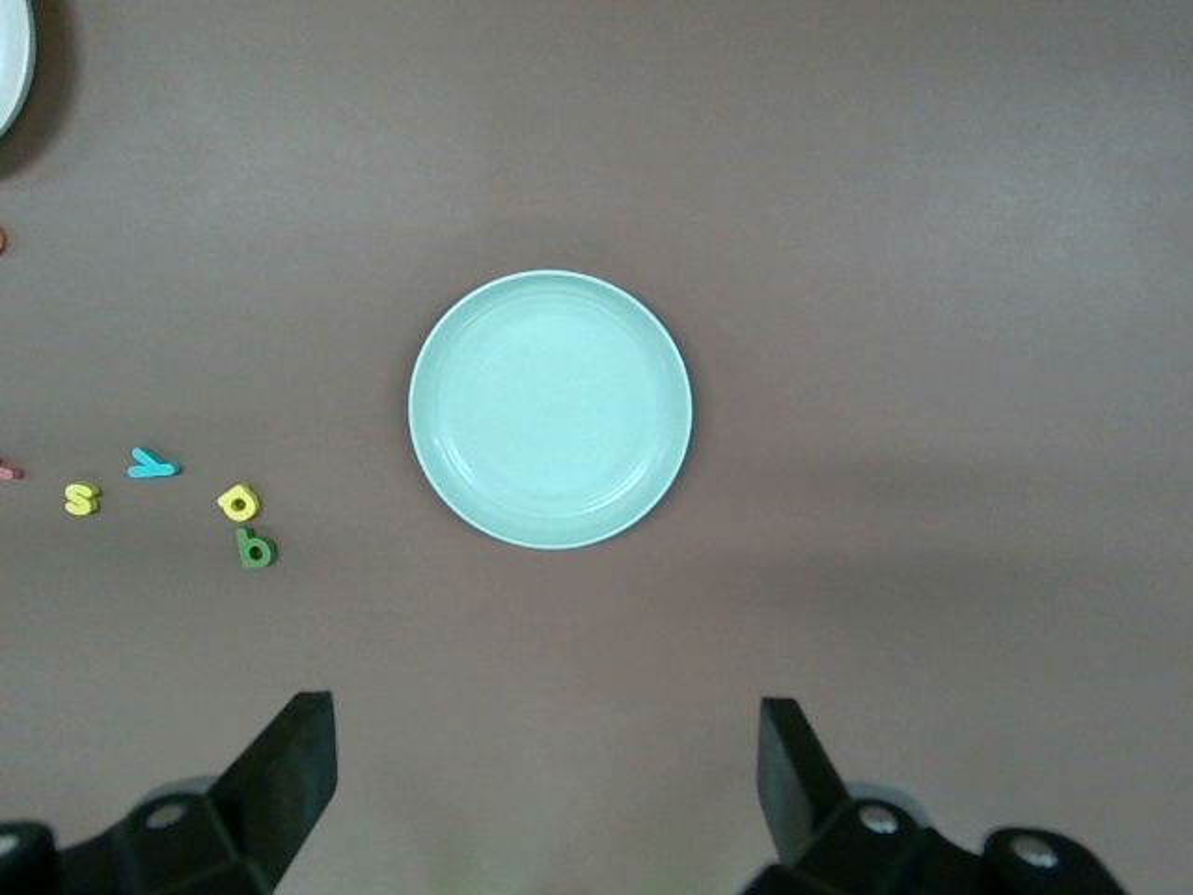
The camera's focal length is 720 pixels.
<question>What's the camera depth reading for the green plate near (x=552, y=413)? I need it in centimetres.</question>
<answer>52.5</answer>
<question>In this image, is the green plate near (x=552, y=413) narrower than 9.4 cm?</question>
<answer>Nope.</answer>
